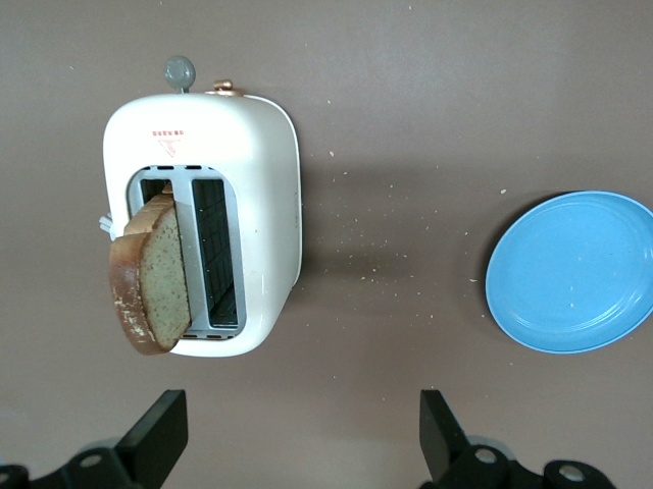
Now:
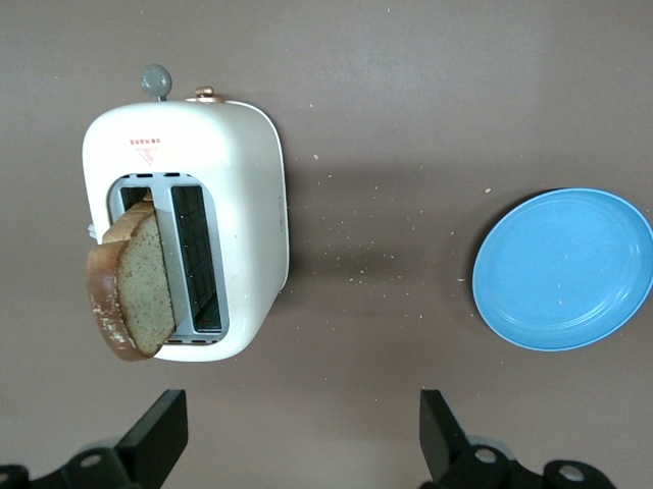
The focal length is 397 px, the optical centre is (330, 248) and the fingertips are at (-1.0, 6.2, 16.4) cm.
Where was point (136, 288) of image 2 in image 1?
[156, 281]
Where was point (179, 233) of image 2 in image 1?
[198, 227]
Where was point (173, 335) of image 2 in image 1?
[189, 330]
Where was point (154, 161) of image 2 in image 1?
[176, 153]
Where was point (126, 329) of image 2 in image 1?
[146, 322]
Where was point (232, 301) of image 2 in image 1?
[249, 296]
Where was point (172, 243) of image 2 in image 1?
[191, 237]
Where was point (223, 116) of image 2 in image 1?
[246, 109]
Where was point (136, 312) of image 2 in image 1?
[155, 305]
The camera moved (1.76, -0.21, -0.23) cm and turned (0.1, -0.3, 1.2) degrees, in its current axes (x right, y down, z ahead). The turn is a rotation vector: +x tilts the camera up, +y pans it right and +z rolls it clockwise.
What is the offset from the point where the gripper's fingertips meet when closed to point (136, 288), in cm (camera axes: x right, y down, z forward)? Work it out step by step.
In image 1: (156, 281)
Lens distortion: small
With the camera's turn undone = (156, 281) rotated by (-0.1, 0.3, -1.2) degrees = (159, 285)
Shift in x = 159 − 136 = 23 px
Pixels from centre = 159 − 330 = -171 px
Depth = (focal length × move right − pixels from centre × move ahead) ÷ shift = (397 × 1.76 − (-171) × (-0.23)) ÷ 23 = (698.72 − 39.33) ÷ 23 = 659.39 ÷ 23 = 28.7 cm
Right of the camera = (x − centre x) × depth ÷ focal length = (136 − 330) × 28.7 ÷ 397 = -14.0 cm
Down from the camera = (y − centre y) × depth ÷ focal length = (288 − 248) × 28.7 ÷ 397 = 2.9 cm
Offset = (right, down, depth) − fingertips = (-14.0, 2.9, 28.7) − (-1.0, 6.2, 16.4) = (-13.0, -3.3, 12.3) cm
If I closed now, would that point be between the fingertips? no
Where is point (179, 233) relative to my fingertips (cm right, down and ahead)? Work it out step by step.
In image 1: (198, 227)
Lens distortion: small
With the camera's turn undone = (198, 227) rotated by (-0.1, 0.3, -1.2) degrees = (200, 230)
Shift in x = 200 − 179 = 21 px
Pixels from centre = 200 − 330 = -130 px
Depth = (focal length × move right − pixels from centre × move ahead) ÷ shift = (397 × 1.76 − (-130) × (-0.23)) ÷ 21 = (698.72 − 29.9) ÷ 21 = 668.82 ÷ 21 = 31.8 cm
Right of the camera = (x − centre x) × depth ÷ focal length = (179 − 330) × 31.8 ÷ 397 = -12.1 cm
Down from the camera = (y − centre y) × depth ÷ focal length = (233 − 248) × 31.8 ÷ 397 = -1.2 cm
Offset = (right, down, depth) − fingertips = (-12.1, -1.2, 31.8) − (-1.0, 6.2, 16.4) = (-11.1, -7.4, 15.4) cm
If I closed now, would that point be between the fingertips? no
